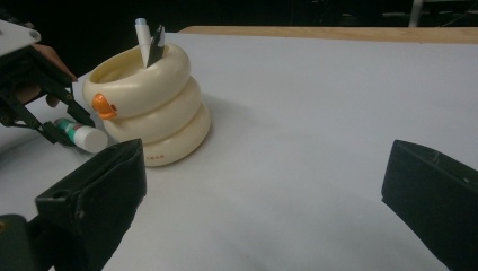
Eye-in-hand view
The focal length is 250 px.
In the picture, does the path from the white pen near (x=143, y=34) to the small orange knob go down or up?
down
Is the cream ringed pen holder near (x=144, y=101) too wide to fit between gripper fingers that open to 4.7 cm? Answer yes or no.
yes
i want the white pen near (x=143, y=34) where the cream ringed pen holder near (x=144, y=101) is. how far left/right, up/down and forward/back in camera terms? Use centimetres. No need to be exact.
right: 2 / down: 7 / back: 4
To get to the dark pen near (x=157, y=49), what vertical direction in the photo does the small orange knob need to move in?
up
